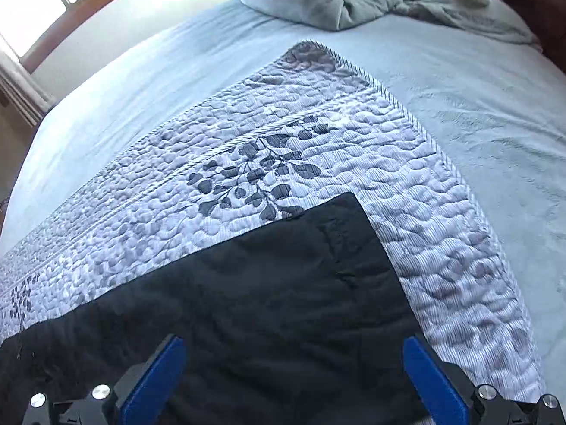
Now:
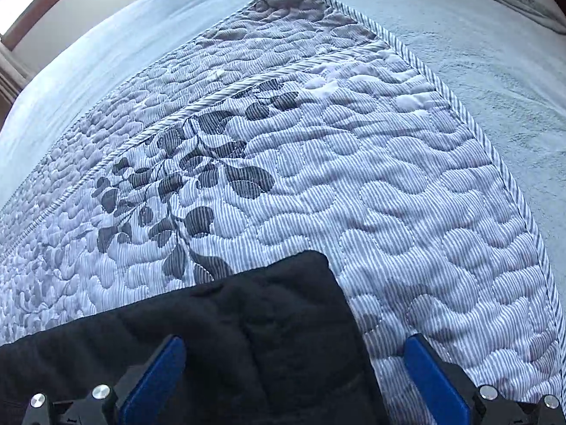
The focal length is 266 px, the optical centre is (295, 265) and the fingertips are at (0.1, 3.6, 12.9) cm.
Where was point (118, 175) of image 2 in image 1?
[210, 171]
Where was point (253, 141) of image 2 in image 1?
[305, 151]
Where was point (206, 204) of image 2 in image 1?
[284, 182]
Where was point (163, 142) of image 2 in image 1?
[243, 151]
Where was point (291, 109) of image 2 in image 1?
[324, 133]
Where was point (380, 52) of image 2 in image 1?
[372, 96]
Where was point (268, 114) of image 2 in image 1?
[312, 136]
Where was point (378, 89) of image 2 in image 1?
[372, 119]
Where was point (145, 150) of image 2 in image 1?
[229, 156]
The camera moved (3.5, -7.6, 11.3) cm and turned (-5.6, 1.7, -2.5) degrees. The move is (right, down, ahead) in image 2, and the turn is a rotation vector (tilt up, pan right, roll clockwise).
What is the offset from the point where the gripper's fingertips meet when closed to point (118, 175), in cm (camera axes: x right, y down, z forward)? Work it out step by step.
In image 1: (210, 171)
Lens distortion: too large to triangulate
Estimated depth ≈ 17.0 cm
Right of the camera ≈ -14.1 cm
Down from the camera ≈ -7.2 cm
Offset = (right, down, depth) − fingertips = (-14.1, -7.2, 17.0) − (0.1, 3.6, 12.9) = (-14.2, -10.8, 4.1) cm
Between the fingers? no
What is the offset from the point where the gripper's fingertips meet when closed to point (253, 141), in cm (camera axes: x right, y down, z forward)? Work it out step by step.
In image 1: (305, 151)
Lens distortion: too large to triangulate
Estimated depth ≈ 14.8 cm
Right of the camera ≈ -2.5 cm
Down from the camera ≈ -7.5 cm
Offset = (right, down, depth) − fingertips = (-2.5, -7.5, 14.8) − (0.1, 3.6, 12.9) = (-2.6, -11.1, 1.9) cm
Between the fingers? no
